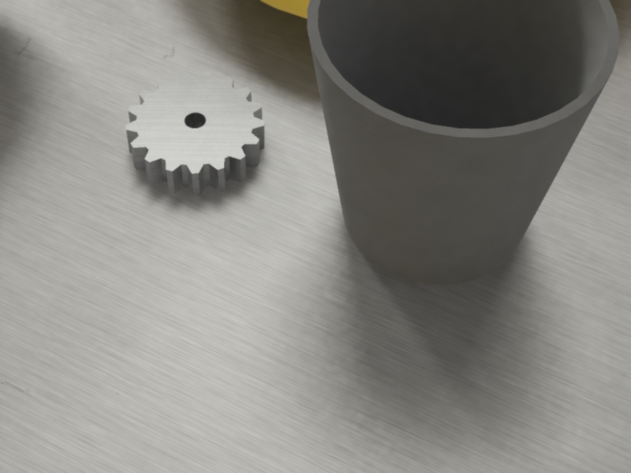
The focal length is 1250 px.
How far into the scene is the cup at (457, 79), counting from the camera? 40.6 cm
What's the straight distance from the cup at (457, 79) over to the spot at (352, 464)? 13.2 cm
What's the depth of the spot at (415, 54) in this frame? 39.9 cm
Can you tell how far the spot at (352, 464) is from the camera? 35.5 cm
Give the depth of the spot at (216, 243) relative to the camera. 40.1 cm
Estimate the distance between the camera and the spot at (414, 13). 38.8 cm
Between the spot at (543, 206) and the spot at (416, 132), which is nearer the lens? the spot at (416, 132)
